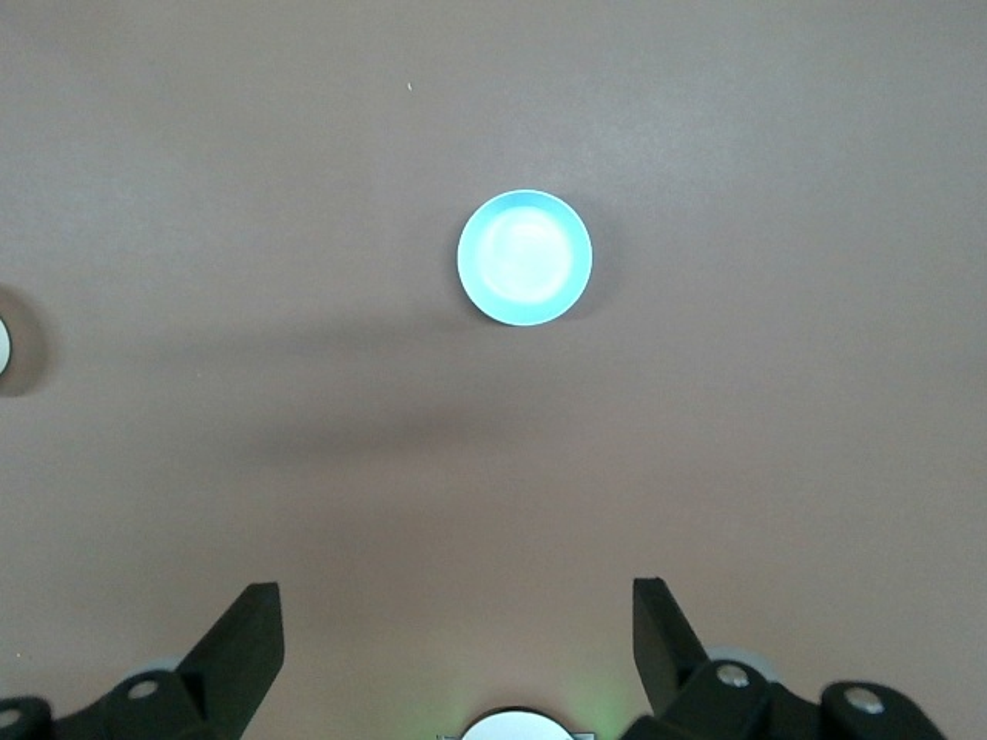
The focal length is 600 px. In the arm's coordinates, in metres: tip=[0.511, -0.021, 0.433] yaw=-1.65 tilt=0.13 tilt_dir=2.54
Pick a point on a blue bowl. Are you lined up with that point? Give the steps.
Blue bowl: at (526, 253)
Going straight down, the gripper lands at: (510, 333)
Error right in the picture ≈ 0.016 m
Error up in the picture ≈ 0.078 m
Picture right, in the arm's axes = (cos(yaw), sin(yaw)) = (cos(-1.65), sin(-1.65)) = (-0.079, -0.997)
Picture up, in the arm's axes = (-sin(yaw), cos(yaw)) = (0.997, -0.079)
Move = error right * picture right + error up * picture up = 0.016 * (-0.079, -0.997) + 0.078 * (0.997, -0.079) = (0.077, -0.022) m
Target = tip + move = (0.511, -0.021) + (0.077, -0.022) = (0.588, -0.043) m
Length of the move = sqrt(0.077^2 + (-0.022)^2) = 0.080 m
Lined up (within 0.02 m)? 0.080 >= 0.02, so no
